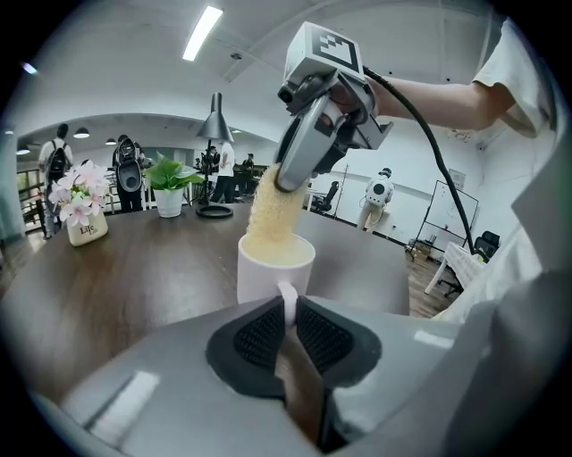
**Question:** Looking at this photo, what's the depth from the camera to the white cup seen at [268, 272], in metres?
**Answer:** 0.117 m

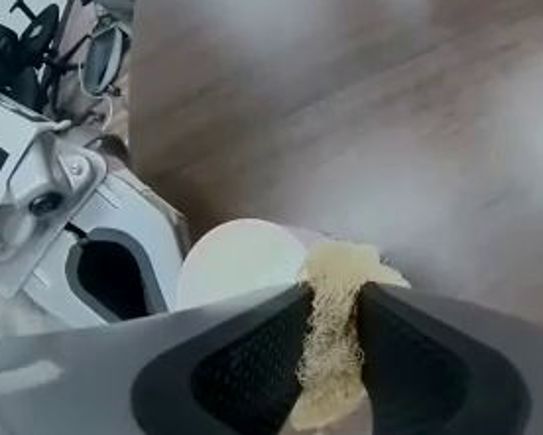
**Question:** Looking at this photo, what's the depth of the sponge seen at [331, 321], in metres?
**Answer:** 0.119 m

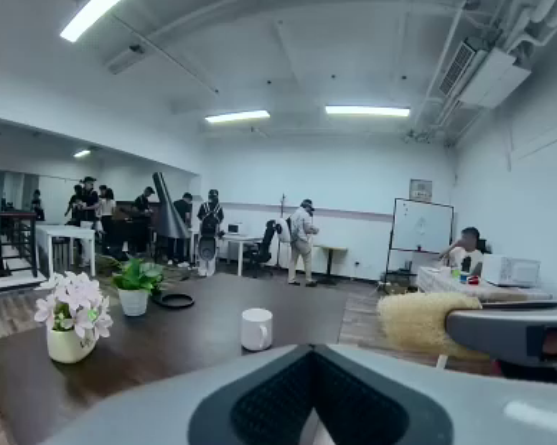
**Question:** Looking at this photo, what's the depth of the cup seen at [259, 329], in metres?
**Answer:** 0.518 m

